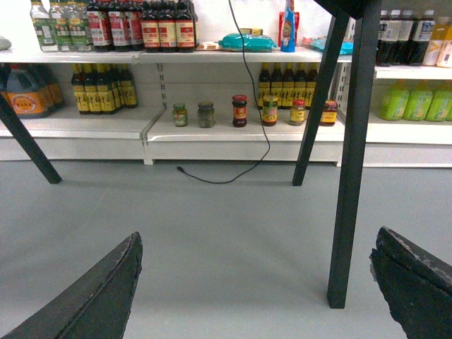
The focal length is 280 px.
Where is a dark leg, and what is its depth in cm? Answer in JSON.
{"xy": [366, 32], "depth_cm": 50.0}
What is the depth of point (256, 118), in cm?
138.4
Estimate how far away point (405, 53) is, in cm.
119.9
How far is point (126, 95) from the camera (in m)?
1.501
